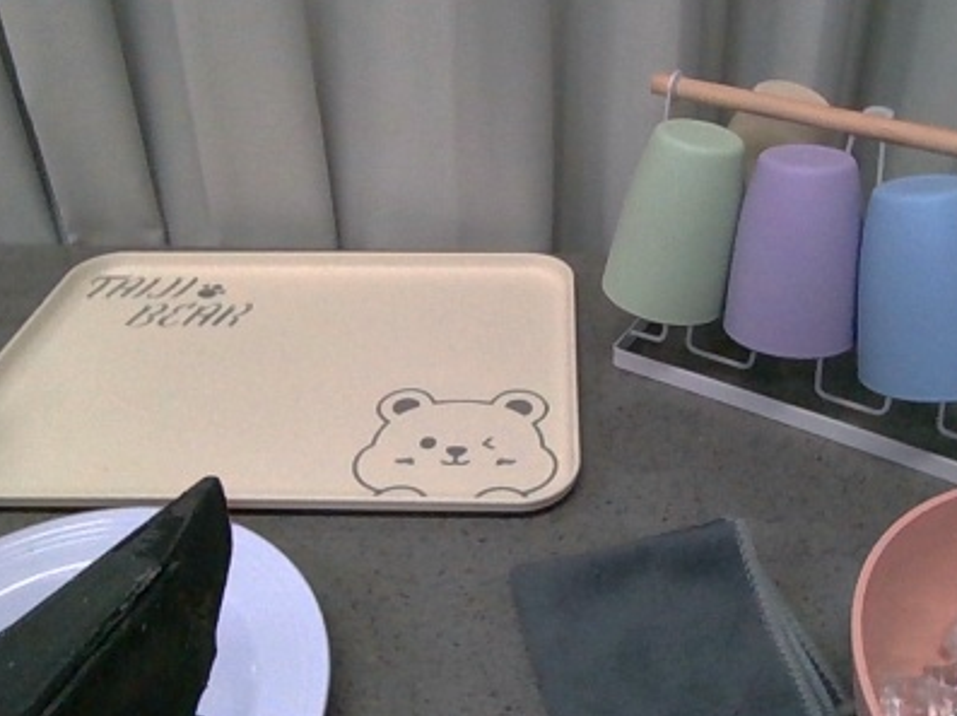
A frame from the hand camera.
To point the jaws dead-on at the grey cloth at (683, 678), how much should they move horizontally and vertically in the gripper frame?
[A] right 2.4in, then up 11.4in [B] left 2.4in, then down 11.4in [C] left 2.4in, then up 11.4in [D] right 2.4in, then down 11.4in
D
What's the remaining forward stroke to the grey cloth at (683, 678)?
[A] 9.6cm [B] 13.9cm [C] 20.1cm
C
